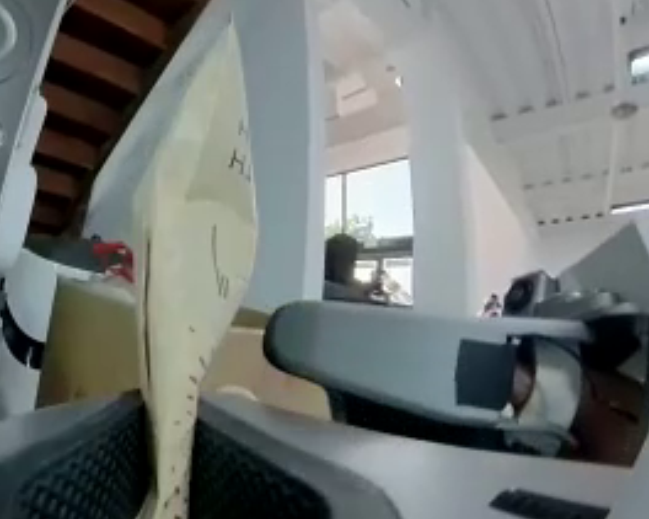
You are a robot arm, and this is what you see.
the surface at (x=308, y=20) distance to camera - 1.3 metres
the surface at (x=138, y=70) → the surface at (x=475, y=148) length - 2.7 metres
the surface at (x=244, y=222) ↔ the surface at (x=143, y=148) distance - 2.1 metres
